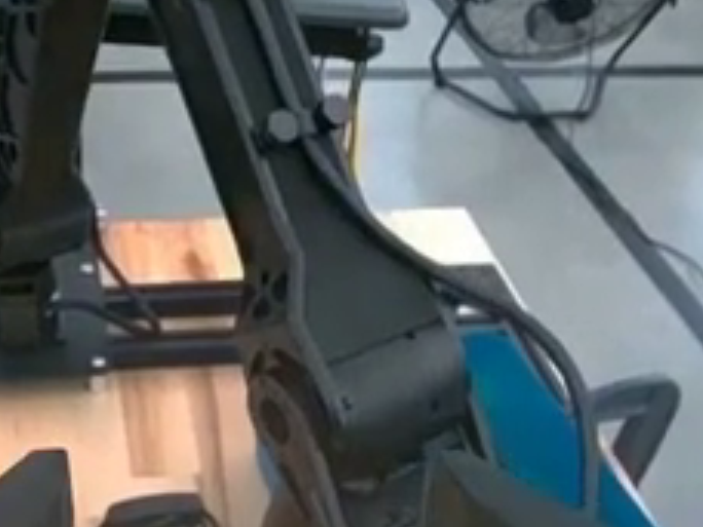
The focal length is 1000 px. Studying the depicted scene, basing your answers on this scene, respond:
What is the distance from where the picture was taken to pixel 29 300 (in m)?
0.660

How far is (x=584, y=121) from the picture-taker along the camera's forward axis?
10.152ft

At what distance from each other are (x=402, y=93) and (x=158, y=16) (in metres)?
2.729

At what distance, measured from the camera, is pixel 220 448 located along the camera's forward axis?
2.200 feet

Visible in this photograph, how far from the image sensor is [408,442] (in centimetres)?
36.7

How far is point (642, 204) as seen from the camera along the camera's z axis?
9.065 feet

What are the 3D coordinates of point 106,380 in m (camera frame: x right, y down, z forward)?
(-0.178, 0.085, 0.704)

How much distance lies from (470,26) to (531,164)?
475mm

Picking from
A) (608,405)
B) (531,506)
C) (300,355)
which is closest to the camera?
(531,506)

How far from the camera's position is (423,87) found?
3.135 m

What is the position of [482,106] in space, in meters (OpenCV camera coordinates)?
(0.363, -0.457, 3.088)

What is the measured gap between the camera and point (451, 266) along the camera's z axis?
2.793 feet

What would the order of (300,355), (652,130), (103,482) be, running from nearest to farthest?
(300,355)
(103,482)
(652,130)

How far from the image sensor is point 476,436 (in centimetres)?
39.0

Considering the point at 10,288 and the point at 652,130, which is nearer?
the point at 10,288

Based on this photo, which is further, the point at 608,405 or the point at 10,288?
the point at 608,405

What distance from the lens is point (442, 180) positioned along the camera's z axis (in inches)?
107.30

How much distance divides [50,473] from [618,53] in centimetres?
341.0

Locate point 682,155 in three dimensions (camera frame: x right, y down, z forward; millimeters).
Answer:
(892, -292, 3005)

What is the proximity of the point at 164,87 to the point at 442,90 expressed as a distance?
841 millimetres

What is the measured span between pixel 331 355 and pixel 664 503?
1.714 metres

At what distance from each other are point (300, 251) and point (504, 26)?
2.780 m
